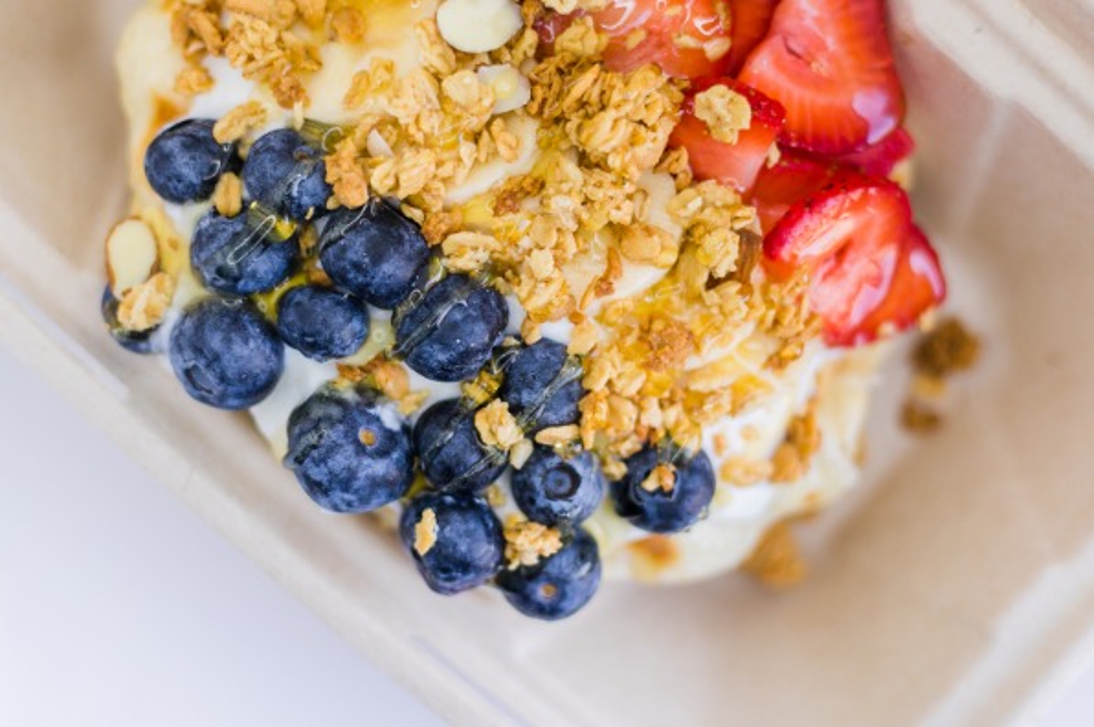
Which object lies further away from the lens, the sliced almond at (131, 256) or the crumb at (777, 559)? The crumb.
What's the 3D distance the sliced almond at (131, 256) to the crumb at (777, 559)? ~3.9 in.
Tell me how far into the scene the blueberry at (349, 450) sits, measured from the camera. ~8.2 in.
